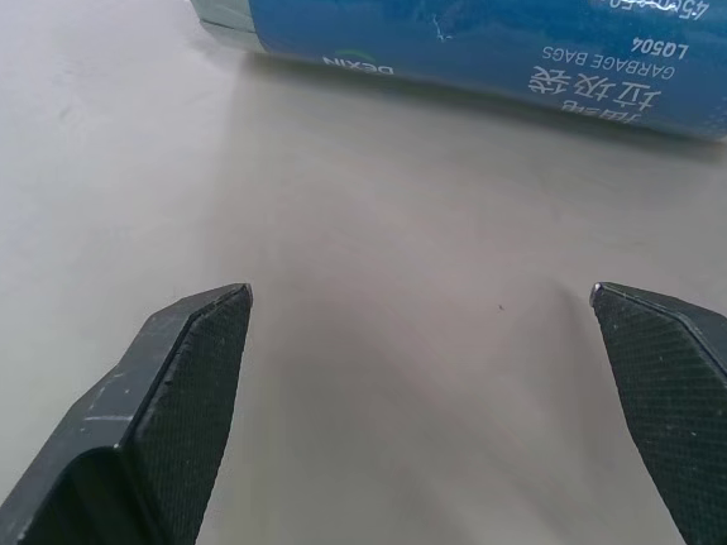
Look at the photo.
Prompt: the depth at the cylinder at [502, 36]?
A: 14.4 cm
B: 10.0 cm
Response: B

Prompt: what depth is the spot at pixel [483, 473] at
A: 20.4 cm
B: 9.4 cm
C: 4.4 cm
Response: B

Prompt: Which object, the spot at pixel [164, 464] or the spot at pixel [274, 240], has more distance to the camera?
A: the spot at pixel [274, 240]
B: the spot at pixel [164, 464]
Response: A

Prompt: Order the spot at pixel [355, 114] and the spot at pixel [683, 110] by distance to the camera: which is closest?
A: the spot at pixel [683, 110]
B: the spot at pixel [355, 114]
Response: A

